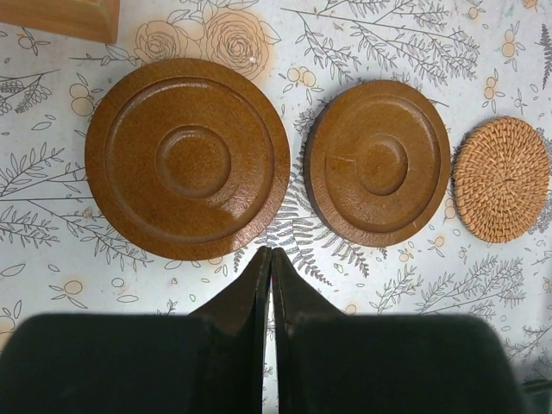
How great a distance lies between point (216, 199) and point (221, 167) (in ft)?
0.060

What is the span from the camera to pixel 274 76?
0.201 m

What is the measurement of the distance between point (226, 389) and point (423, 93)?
0.801 feet

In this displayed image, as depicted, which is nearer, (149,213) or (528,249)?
(149,213)

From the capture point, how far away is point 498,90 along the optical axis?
0.256 metres

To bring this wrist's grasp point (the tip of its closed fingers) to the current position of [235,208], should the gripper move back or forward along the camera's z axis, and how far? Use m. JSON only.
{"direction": "forward", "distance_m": 0.044}

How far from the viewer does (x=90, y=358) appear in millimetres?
31

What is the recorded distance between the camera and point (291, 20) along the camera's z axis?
20.0 cm

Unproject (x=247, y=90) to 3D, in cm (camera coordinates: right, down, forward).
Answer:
(-1.7, -6.7, 18.6)

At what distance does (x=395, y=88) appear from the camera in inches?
8.47

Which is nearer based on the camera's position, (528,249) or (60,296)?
(60,296)

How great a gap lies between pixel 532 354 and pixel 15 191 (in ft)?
1.384

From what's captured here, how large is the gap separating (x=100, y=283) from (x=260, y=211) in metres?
0.098

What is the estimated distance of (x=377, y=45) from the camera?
8.64 inches

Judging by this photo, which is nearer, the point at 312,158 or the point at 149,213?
the point at 149,213

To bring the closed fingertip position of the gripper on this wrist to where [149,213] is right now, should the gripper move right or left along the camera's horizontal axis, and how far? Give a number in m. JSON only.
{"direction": "left", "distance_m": 0.065}

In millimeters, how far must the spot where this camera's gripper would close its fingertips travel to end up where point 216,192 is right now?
60

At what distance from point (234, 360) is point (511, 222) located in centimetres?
29.6

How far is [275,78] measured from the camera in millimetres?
201

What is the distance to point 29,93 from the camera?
0.164m

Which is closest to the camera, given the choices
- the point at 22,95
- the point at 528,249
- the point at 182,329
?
the point at 182,329

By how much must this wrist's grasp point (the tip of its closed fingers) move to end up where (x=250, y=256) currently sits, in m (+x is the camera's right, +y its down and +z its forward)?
(-0.013, 0.010, 0.062)

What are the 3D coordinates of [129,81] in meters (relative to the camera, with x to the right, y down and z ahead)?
(-0.074, -0.065, 0.167)

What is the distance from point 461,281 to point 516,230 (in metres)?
0.063

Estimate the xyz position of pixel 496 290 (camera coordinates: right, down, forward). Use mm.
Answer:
(187, 67, 284)

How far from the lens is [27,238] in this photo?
172 mm

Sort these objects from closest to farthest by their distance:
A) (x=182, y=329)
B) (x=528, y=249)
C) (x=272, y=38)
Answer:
(x=182, y=329) → (x=272, y=38) → (x=528, y=249)
